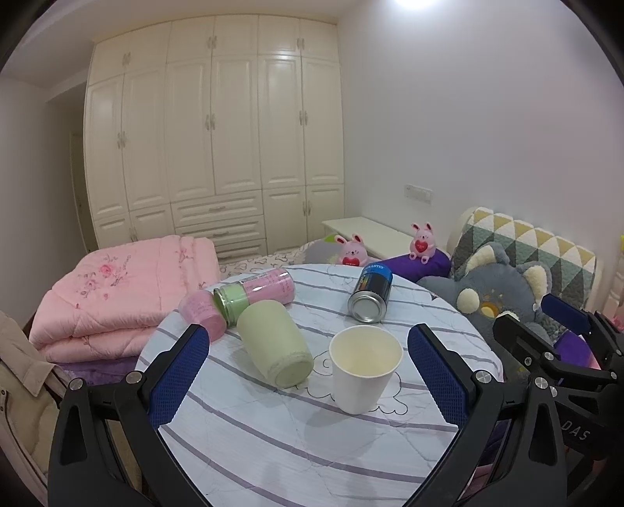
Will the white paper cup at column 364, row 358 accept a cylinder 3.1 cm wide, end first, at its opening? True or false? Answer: True
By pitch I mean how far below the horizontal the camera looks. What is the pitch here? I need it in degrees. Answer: 22°
